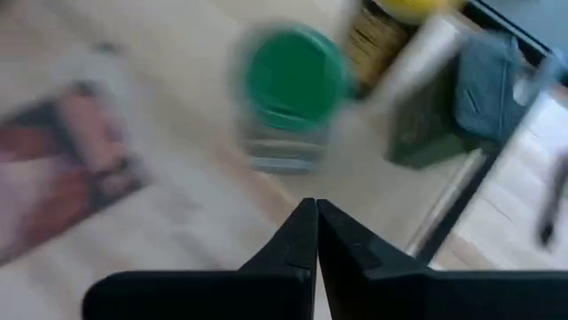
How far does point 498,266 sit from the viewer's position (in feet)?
1.158

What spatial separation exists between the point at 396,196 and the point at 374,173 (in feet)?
0.128

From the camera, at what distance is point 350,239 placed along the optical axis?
72mm

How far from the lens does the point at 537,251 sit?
14.14 inches

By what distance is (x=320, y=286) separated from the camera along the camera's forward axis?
0.336 metres

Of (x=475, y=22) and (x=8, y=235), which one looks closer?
(x=8, y=235)

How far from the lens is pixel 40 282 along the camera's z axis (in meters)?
0.318

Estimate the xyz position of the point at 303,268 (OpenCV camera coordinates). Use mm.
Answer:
(3, 22, 59)

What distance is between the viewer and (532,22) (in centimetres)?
41.6

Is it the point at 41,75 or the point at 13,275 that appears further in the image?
the point at 41,75

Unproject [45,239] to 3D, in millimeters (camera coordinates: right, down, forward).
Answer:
(-279, 89, 325)

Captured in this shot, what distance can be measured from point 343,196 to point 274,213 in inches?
3.43

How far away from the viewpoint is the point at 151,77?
0.373 meters

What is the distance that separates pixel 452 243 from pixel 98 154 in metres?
0.446

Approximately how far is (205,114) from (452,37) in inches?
14.38

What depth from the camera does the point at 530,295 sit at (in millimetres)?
35

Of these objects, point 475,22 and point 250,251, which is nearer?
point 250,251

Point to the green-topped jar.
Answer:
[293,84]
